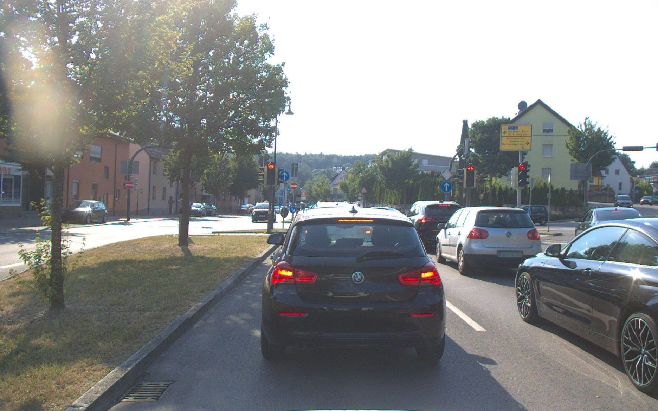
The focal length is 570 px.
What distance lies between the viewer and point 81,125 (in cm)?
745

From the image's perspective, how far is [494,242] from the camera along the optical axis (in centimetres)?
1202

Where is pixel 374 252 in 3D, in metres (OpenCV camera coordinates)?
(0.38, 0.38, 4.83)

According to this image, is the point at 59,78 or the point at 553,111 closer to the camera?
the point at 59,78

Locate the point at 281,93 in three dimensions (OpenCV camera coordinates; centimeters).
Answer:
(-141, -315, 1667)

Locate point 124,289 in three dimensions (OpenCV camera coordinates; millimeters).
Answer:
(-3191, 1255, 8900)

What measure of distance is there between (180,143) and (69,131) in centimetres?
867

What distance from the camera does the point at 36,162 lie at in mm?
31697

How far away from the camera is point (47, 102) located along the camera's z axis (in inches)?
247

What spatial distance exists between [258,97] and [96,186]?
37.6 metres

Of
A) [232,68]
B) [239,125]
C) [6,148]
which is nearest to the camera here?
[232,68]

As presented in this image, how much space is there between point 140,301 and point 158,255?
7.30 meters

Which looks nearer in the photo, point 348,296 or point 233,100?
point 348,296

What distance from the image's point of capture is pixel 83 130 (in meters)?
7.61

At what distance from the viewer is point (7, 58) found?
5761 millimetres

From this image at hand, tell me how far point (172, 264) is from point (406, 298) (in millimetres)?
9049

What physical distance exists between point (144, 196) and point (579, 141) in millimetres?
45867

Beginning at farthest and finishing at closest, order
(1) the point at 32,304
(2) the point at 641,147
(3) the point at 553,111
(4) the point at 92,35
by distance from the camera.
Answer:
1. (3) the point at 553,111
2. (2) the point at 641,147
3. (1) the point at 32,304
4. (4) the point at 92,35

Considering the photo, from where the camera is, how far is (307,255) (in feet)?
16.6

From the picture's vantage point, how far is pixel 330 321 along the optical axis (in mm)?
4846

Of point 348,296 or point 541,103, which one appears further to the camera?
point 541,103

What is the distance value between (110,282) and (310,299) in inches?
233

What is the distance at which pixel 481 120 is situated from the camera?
54749 mm
